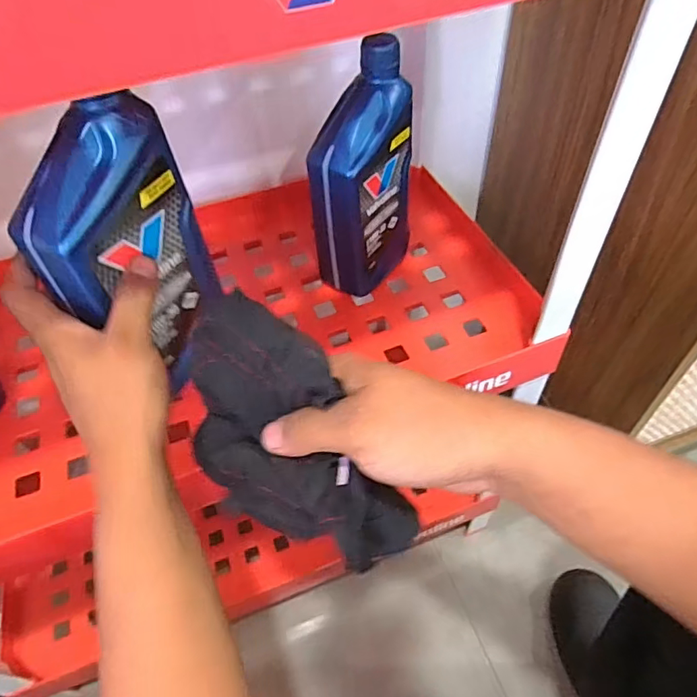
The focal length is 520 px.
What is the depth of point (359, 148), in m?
0.488
